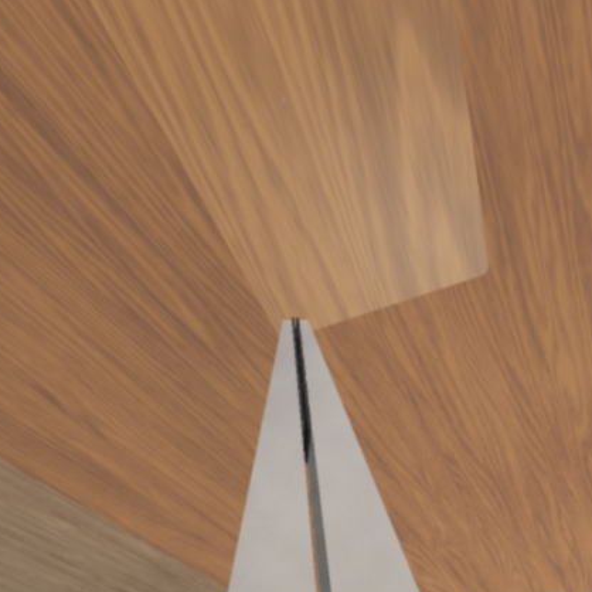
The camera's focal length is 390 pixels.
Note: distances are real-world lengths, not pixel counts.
(1) What's the length of the vector from the spot at (x=279, y=3) to the spot at (x=553, y=308)? No need to be exact. Spell it out.
Solution: fourteen inches
(2) the spot at (x=279, y=3) or the spot at (x=159, y=453) nearer to camera
Solution: the spot at (x=279, y=3)
(3) Of the spot at (x=466, y=390) and the spot at (x=553, y=308), which lies nearer to the camera?
Solution: the spot at (x=553, y=308)
(4) Could you estimate how far the spot at (x=325, y=84) is from the camera? No need to be exact. Spell it out.
Solution: ten inches
(5) Say the depth of the spot at (x=575, y=308). No need to be exact. Spell it out.
Solution: sixteen inches
(6) What depth does the camera see the spot at (x=238, y=449) at? No need to be exact. Spell it out.
Solution: twenty inches
